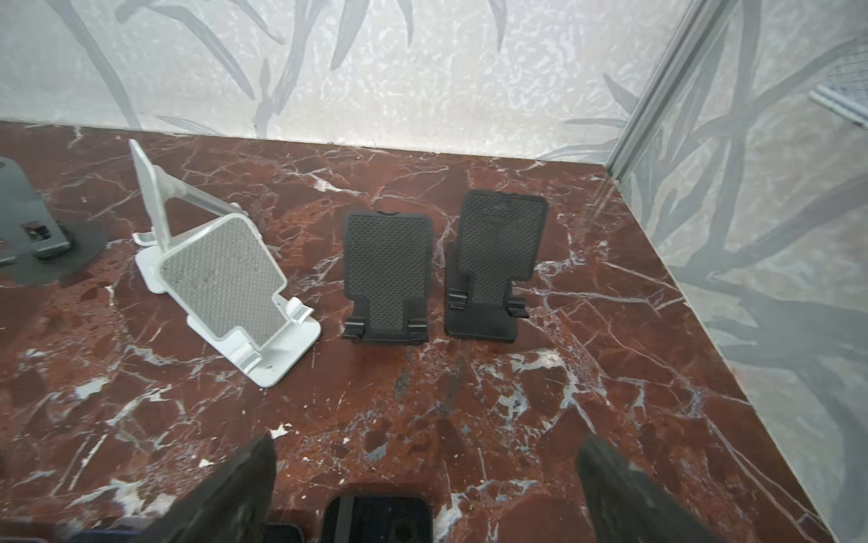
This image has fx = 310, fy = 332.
range to the white stand @ <266, 363> from gripper tips: 210 millimeters
